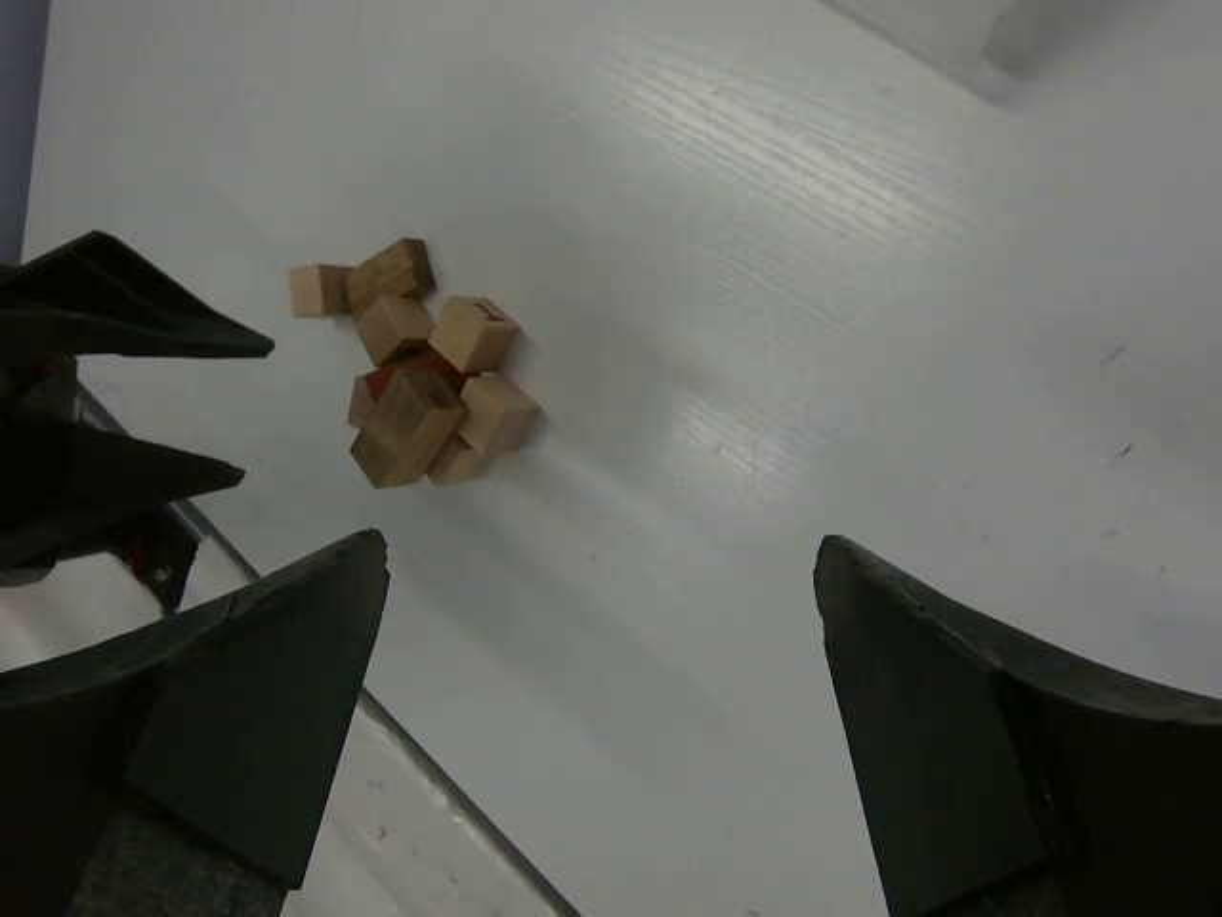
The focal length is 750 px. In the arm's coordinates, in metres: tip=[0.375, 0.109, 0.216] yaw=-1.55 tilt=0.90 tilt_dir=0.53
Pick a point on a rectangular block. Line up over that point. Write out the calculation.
Rectangular block: pixel (417, 415)
Where the gripper would land: (863, 448)
Offset right in the picture ≈ -0.202 m
Offset up in the picture ≈ 0.010 m
Picture right, in the arm's axes = (cos(yaw), sin(yaw)) = (cos(-1.55), sin(-1.55)) = (0.021, -1.000)
Picture up, in the arm's axes = (-sin(yaw), cos(yaw)) = (1.000, 0.021)
Move = offset right * picture right + offset up * picture up = -0.202 * (0.021, -1.000) + 0.010 * (1.000, 0.021) = (0.006, 0.202) m
Goal = tip + move = (0.375, 0.109) + (0.006, 0.202) = (0.381, 0.311) m
Length of the move = sqrt(0.006^2 + 0.202^2) = 0.202 m
Lined up already (within 0.02 m)? 0.202 >= 0.02, so no
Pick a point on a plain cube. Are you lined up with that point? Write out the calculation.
Plain cube: pixel (472, 335)
Where the gripper would land: (863, 448)
Offset right in the picture ≈ -0.192 m
Offset up in the picture ≈ 0.050 m
Picture right, in the arm's axes = (cos(yaw), sin(yaw)) = (cos(-1.55), sin(-1.55)) = (0.021, -1.000)
Picture up, in the arm's axes = (-sin(yaw), cos(yaw)) = (1.000, 0.021)
Move = offset right * picture right + offset up * picture up = -0.192 * (0.021, -1.000) + 0.050 * (1.000, 0.021) = (0.046, 0.193) m
Goal = tip + move = (0.375, 0.109) + (0.046, 0.193) = (0.421, 0.302) m
Length of the move = sqrt(0.046^2 + 0.193^2) = 0.198 m
Lined up (within 0.02 m)? 0.198 >= 0.02, so no
